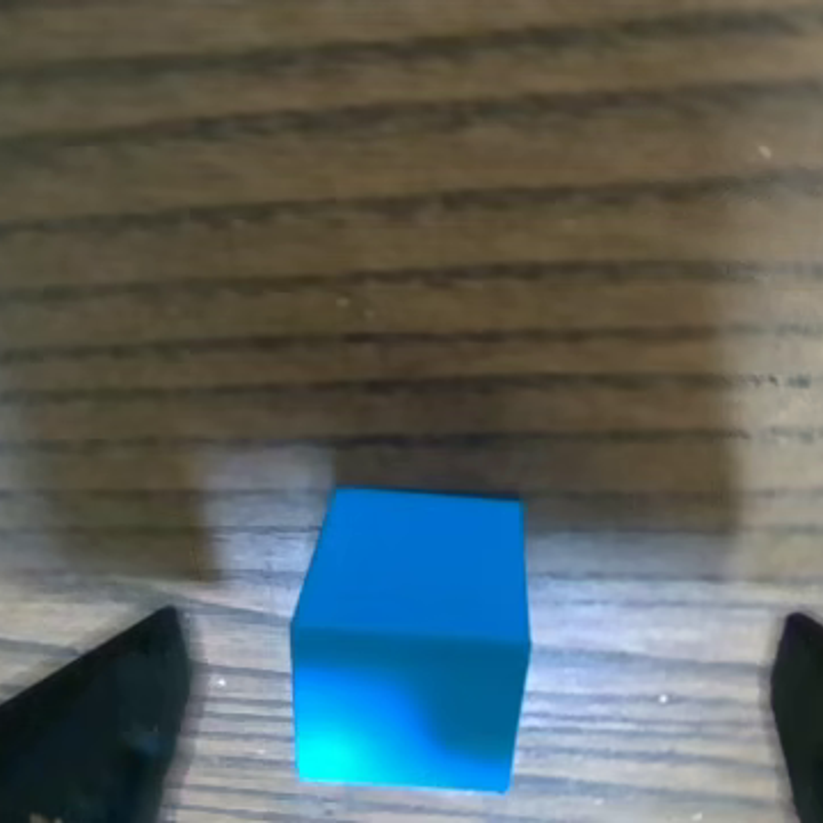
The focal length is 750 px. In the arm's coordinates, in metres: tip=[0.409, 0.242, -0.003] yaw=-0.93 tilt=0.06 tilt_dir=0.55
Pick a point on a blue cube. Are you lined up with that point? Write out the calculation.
Blue cube: pixel (414, 636)
Going straight down, the gripper lands at: (481, 649)
Offset right in the image ≈ -0.008 m
Offset up in the image ≈ 0.015 m
Image right, in the arm's axes = (cos(yaw), sin(yaw)) = (cos(-0.93), sin(-0.93)) = (0.598, -0.802)
Image up, in the arm's axes = (-sin(yaw), cos(yaw)) = (0.802, 0.598)
Move = offset right × image right + offset up × image up = -0.008 × (0.598, -0.802) + 0.015 × (0.802, 0.598) = (0.007, 0.015) m
New position = tip + move = (0.409, 0.242) + (0.007, 0.015) = (0.416, 0.257) m
Distance to move = √(0.007² + 0.015²) = 0.017 m
Lined up (within 0.02 m)? 0.017 < 0.02, so yes
